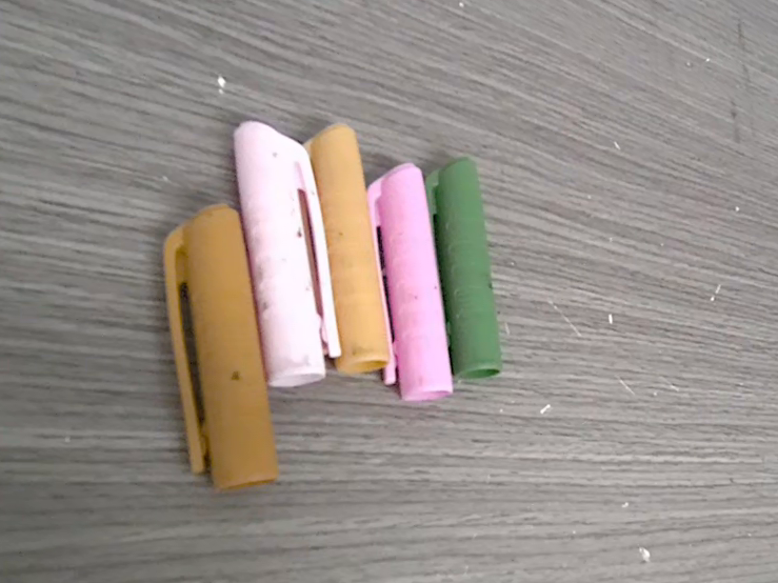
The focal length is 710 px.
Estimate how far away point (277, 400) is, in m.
0.167
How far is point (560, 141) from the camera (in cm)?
23.8
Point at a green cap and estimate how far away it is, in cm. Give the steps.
Pixel: (454, 183)
Edge pixels: (449, 164), (481, 378)
Apparent size = sqrt((481 - 449)^2 + (378 - 164)^2) = 216 px
Actual size ≈ 5.7 cm
Depth = focal length * actual size / apparent size = 710 * 5.7 / 216 = 18.7 cm
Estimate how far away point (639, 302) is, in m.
0.243
